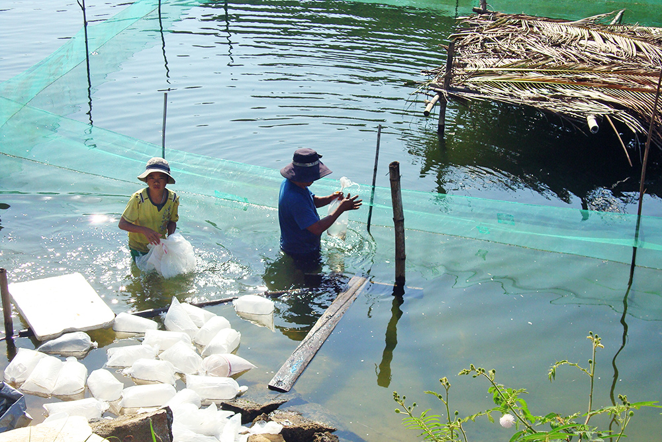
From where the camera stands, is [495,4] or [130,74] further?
[495,4]

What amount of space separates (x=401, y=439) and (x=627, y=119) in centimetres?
611

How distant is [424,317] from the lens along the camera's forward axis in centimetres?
504

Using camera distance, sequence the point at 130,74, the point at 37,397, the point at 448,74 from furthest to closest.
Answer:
the point at 130,74 → the point at 448,74 → the point at 37,397

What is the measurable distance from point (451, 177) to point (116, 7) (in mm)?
13495

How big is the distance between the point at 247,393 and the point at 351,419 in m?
0.77

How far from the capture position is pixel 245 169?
651 cm

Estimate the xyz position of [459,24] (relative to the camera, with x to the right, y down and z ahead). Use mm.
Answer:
(3646, -5549, 15320)

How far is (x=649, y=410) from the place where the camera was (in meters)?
4.09

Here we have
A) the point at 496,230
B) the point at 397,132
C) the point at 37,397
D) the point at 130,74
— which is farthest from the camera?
the point at 130,74

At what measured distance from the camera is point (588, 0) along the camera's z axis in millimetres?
18859

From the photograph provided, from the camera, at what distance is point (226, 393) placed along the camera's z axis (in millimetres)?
3756

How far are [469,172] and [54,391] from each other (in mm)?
7107

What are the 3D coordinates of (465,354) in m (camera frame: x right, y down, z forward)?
(1.14, 1.13, 4.61)

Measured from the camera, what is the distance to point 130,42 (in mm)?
12945

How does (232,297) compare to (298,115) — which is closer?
(232,297)

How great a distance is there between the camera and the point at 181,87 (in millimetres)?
11539

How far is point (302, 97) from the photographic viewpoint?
448 inches

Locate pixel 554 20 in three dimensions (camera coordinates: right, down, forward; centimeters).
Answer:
(489, -437, 1184)

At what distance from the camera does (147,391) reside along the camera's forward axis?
357 cm

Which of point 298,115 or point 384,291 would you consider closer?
point 384,291

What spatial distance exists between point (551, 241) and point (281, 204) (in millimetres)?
2814

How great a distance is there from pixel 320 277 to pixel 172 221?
1511mm
